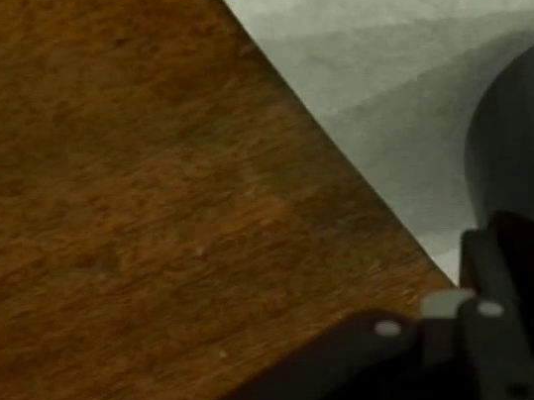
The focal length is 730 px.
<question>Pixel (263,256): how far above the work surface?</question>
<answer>0mm</answer>
